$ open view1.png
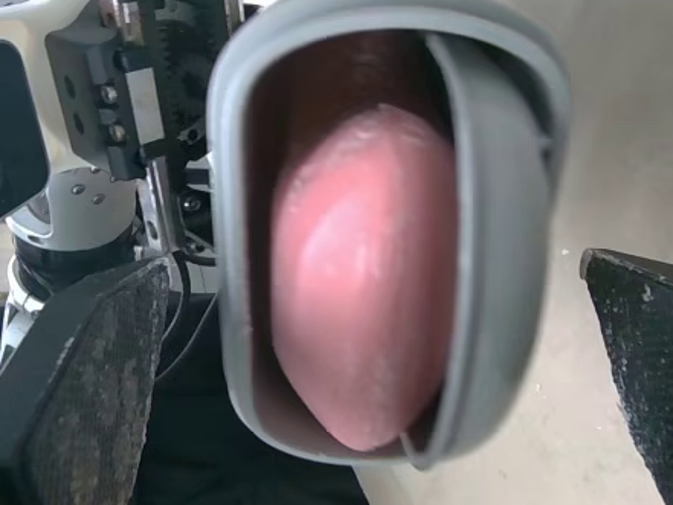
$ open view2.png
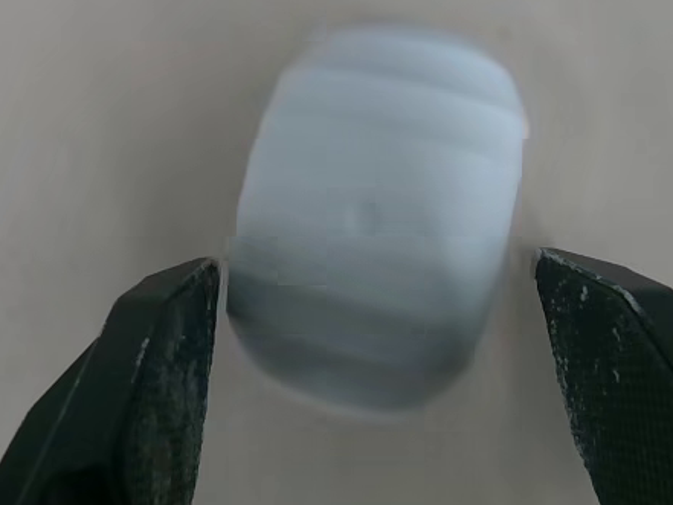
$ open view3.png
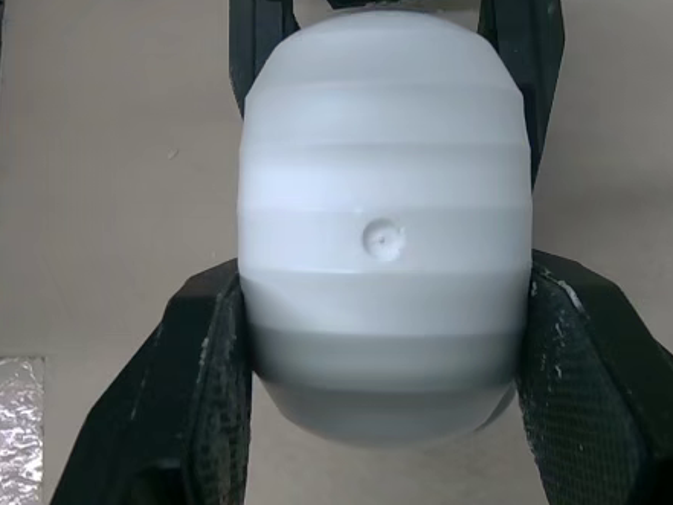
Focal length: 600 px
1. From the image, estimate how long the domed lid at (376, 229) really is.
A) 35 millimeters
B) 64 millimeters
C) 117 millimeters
B)
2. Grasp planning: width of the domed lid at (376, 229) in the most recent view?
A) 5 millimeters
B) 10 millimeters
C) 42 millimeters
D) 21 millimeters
C)
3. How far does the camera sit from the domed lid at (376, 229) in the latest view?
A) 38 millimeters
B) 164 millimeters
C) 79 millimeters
C)
